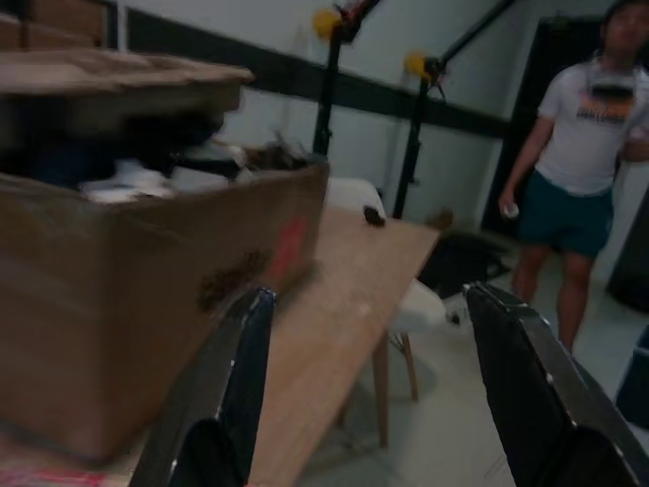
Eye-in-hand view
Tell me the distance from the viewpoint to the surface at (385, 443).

The camera is 1.116 m from the surface at (385, 443).

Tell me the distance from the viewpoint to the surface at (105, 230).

The camera is 0.249 m from the surface at (105, 230).

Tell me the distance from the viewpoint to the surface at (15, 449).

The camera is 0.286 m from the surface at (15, 449).

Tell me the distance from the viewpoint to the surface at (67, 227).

The camera is 0.240 m from the surface at (67, 227).

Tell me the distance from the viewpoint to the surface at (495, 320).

The camera is 0.091 m from the surface at (495, 320).

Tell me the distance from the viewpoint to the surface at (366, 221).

The camera is 1.061 m from the surface at (366, 221).

